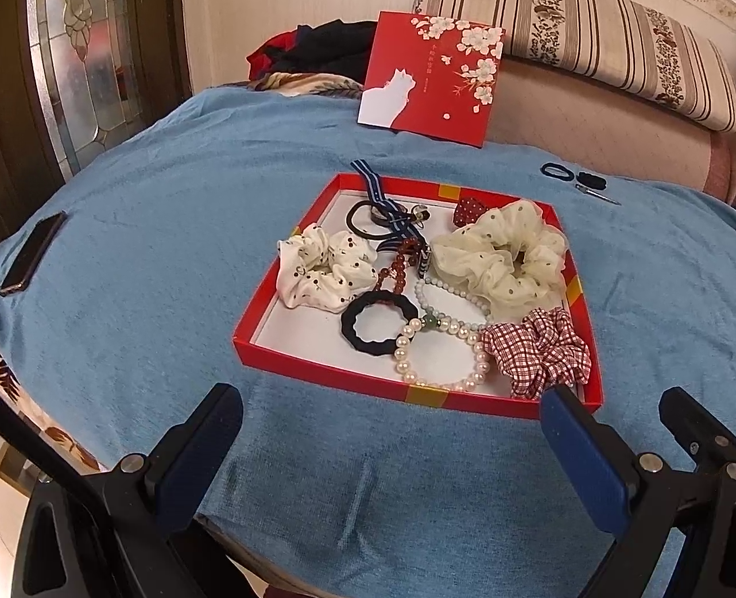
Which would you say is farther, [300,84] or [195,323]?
[300,84]

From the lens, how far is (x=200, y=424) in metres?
0.085

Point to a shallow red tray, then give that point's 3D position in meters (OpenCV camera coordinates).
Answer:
[257,313], at (-0.086, 0.011, 0.264)

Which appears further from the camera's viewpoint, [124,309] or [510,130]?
[510,130]

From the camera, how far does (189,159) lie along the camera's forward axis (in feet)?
1.608

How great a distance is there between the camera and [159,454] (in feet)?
0.233

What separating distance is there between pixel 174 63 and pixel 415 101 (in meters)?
0.956

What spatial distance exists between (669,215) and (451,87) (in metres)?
0.443

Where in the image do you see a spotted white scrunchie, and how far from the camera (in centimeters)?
(323, 273), 27.6 centimeters

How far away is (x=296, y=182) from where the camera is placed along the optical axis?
42.8 cm

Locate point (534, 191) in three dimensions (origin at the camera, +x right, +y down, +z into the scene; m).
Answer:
(0.231, -0.150, 0.436)

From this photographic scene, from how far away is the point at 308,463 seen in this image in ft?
0.654

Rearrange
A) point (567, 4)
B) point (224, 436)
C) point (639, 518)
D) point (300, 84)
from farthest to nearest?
1. point (300, 84)
2. point (567, 4)
3. point (224, 436)
4. point (639, 518)

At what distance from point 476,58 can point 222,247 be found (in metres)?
0.505

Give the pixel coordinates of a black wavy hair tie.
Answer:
(375, 321)

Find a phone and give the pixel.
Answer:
[30,253]

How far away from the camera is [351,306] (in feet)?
0.886

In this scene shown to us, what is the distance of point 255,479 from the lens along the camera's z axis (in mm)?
191

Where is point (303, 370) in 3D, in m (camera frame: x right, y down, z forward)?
(-0.043, 0.048, 0.231)

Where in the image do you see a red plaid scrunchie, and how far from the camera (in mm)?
[538,350], 227 mm

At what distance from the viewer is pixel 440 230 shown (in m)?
0.365

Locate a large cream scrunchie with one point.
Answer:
(501, 258)

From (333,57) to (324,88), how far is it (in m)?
0.128
